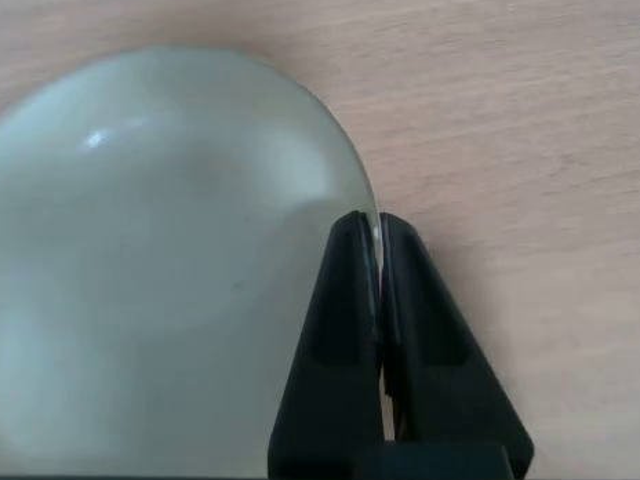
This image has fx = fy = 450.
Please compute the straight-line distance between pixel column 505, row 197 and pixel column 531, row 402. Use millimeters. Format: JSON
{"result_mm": 65}

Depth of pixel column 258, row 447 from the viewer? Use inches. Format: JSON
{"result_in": 5.3}

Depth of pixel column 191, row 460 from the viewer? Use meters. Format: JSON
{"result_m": 0.136}

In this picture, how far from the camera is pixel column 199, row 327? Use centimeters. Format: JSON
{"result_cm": 14.8}

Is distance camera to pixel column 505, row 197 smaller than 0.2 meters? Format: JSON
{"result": true}

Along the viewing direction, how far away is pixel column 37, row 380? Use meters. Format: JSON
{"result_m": 0.148}

